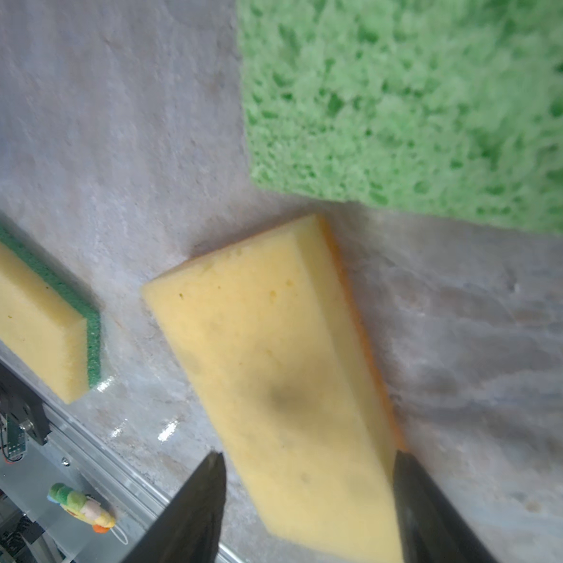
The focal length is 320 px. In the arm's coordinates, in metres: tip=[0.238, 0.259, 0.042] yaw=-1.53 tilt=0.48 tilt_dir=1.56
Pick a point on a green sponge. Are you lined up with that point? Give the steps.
Green sponge: pixel (478, 110)
Going straight down, the gripper lands at: (318, 447)
Gap right in the picture ≈ 0.028 m
Gap up in the picture ≈ 0.088 m
Picture right, in the arm's axes = (cos(yaw), sin(yaw)) = (cos(-1.53), sin(-1.53)) = (0.041, -0.999)
Picture up, in the arm's axes = (-sin(yaw), cos(yaw)) = (0.999, 0.041)
Move = gap right * picture right + gap up * picture up = 0.028 * (0.041, -0.999) + 0.088 * (0.999, 0.041) = (0.089, -0.024) m
Goal = tip + move = (0.238, 0.259) + (0.089, -0.024) = (0.327, 0.235) m
Distance to move = sqrt(0.089^2 + (-0.024)^2) = 0.092 m
Lined up (within 0.02 m)? 0.092 >= 0.02, so no
